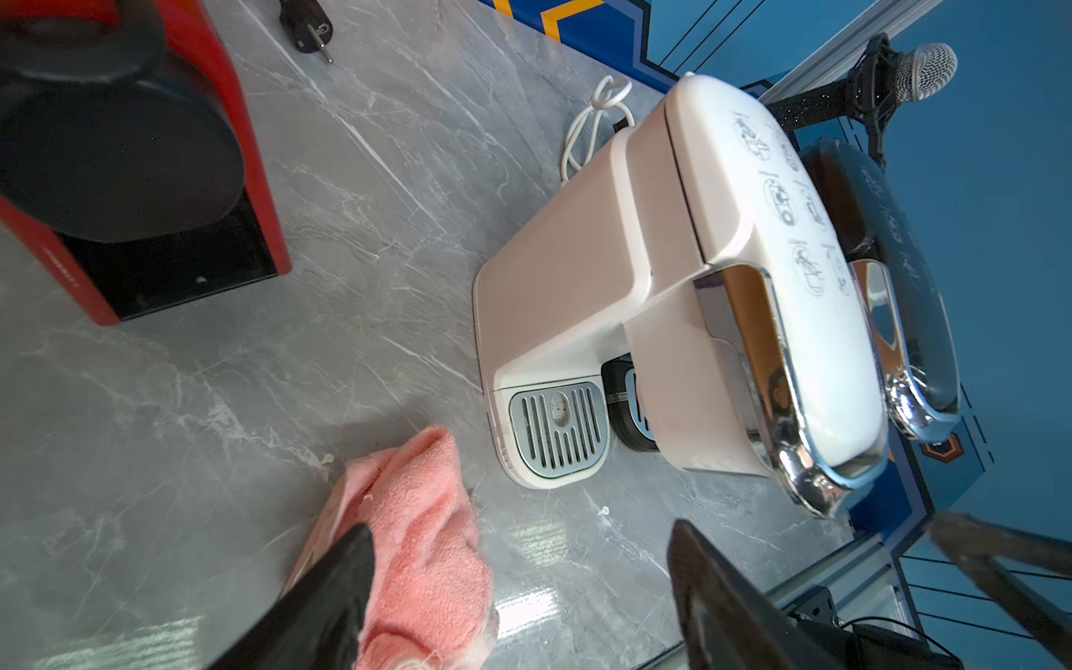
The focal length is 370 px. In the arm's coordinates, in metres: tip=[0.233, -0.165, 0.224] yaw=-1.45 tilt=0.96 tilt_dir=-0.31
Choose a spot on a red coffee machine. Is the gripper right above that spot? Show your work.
Red coffee machine: pixel (135, 199)
Going straight down, the gripper lands at: (392, 510)
Offset right in the picture ~ -0.114 m
Offset up in the picture ~ 0.095 m
Picture right, in the arm's axes = (cos(yaw), sin(yaw)) = (cos(-1.45), sin(-1.45)) = (0.121, -0.993)
Picture up, in the arm's axes = (-sin(yaw), cos(yaw)) = (0.993, 0.121)
Move = offset right * picture right + offset up * picture up = -0.114 * (0.121, -0.993) + 0.095 * (0.993, 0.121) = (0.081, 0.125) m
Goal = tip + move = (0.233, -0.165) + (0.081, 0.125) = (0.314, -0.040) m
Length of the move = sqrt(0.081**2 + 0.125**2) = 0.149 m
Lined up (within 0.02 m)? 0.149 >= 0.02, so no
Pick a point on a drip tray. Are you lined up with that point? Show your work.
Drip tray: pixel (560, 415)
Going straight down, the gripper lands at: (392, 510)
Offset right in the picture ~ 0.152 m
Offset up in the picture ~ 0.069 m
Picture right, in the arm's axes = (cos(yaw), sin(yaw)) = (cos(-1.45), sin(-1.45)) = (0.121, -0.993)
Picture up, in the arm's axes = (-sin(yaw), cos(yaw)) = (0.993, 0.121)
Move = offset right * picture right + offset up * picture up = 0.152 * (0.121, -0.993) + 0.069 * (0.993, 0.121) = (0.087, -0.143) m
Goal = tip + move = (0.233, -0.165) + (0.087, -0.143) = (0.320, -0.308) m
Length of the move = sqrt(0.087**2 + (-0.143)**2) = 0.167 m
Lined up (within 0.02 m)? 0.167 >= 0.02, so no
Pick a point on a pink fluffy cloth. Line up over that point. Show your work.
Pink fluffy cloth: pixel (430, 612)
Going straight down, the gripper lands at: (392, 510)
Offset right in the picture ~ 0.031 m
Offset up in the picture ~ -0.053 m
Picture right, in the arm's axes = (cos(yaw), sin(yaw)) = (cos(-1.45), sin(-1.45)) = (0.121, -0.993)
Picture up, in the arm's axes = (-sin(yaw), cos(yaw)) = (0.993, 0.121)
Move = offset right * picture right + offset up * picture up = 0.031 * (0.121, -0.993) + (-0.053) * (0.993, 0.121) = (-0.049, -0.037) m
Goal = tip + move = (0.233, -0.165) + (-0.049, -0.037) = (0.184, -0.202) m
Length of the move = sqrt((-0.049)**2 + (-0.037)**2) = 0.061 m
Lined up to begin with (within 0.02 m)? 0.061 >= 0.02, so no
